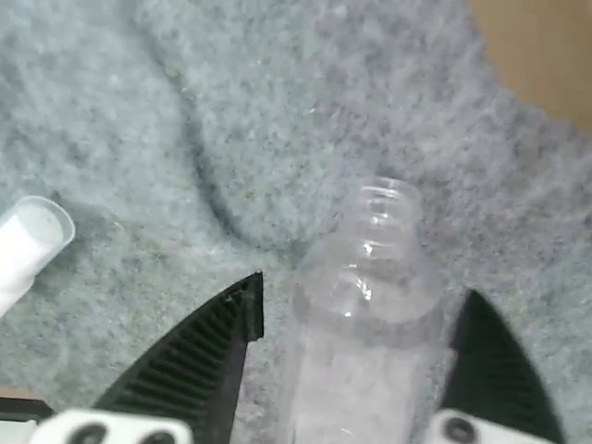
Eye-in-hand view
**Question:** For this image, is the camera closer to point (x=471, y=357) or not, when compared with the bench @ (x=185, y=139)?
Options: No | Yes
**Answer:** Yes

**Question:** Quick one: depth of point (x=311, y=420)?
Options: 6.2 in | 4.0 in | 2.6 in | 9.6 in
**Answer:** 6.2 in

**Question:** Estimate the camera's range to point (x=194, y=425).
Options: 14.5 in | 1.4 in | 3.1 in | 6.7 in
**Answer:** 3.1 in

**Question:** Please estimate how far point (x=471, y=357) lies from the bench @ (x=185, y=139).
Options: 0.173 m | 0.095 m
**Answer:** 0.095 m

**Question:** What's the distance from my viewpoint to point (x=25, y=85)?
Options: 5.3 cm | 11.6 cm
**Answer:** 11.6 cm

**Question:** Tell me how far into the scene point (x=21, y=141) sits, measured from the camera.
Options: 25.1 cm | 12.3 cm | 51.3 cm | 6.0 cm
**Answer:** 12.3 cm

